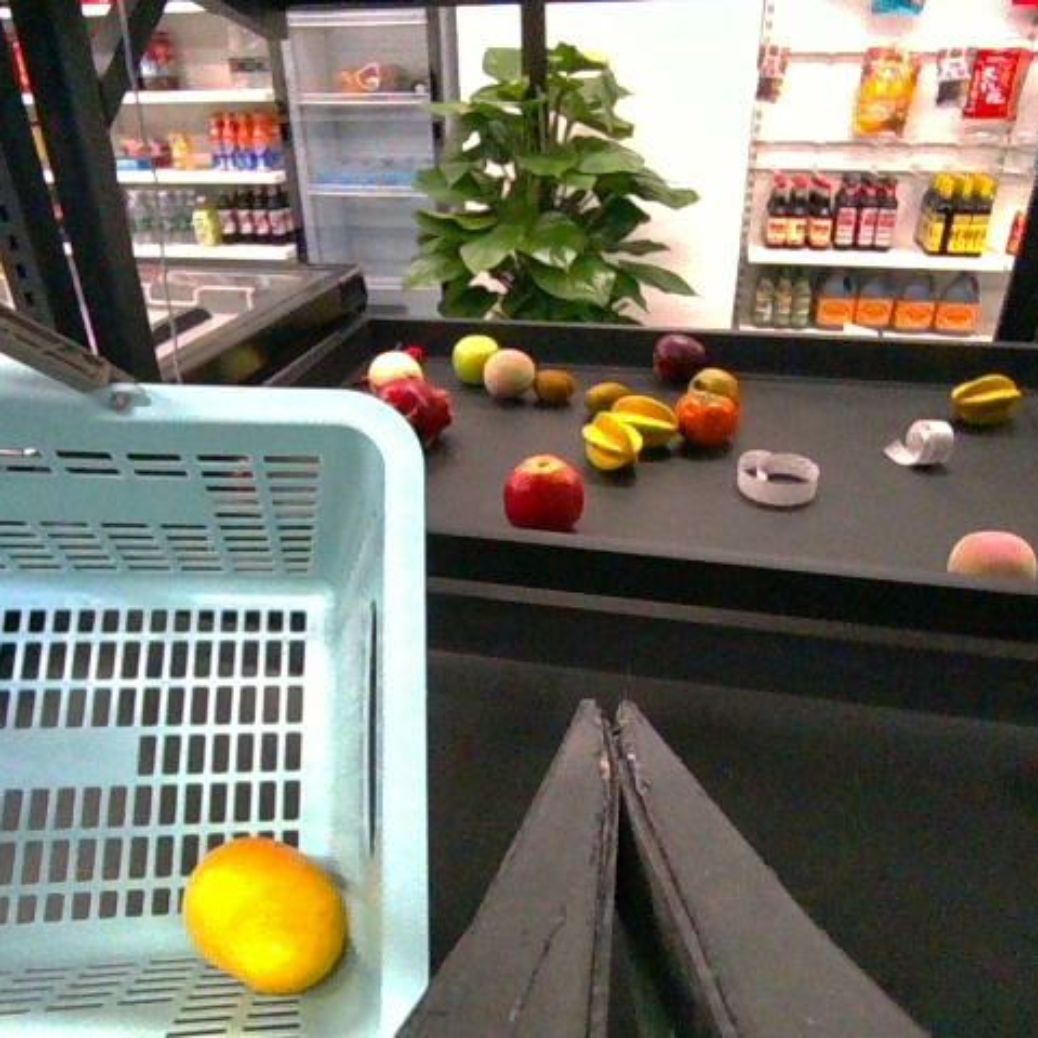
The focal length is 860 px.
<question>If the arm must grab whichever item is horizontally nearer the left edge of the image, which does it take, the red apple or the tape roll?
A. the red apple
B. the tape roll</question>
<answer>A.</answer>
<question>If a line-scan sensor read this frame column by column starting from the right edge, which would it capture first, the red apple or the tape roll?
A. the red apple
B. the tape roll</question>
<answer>B.</answer>
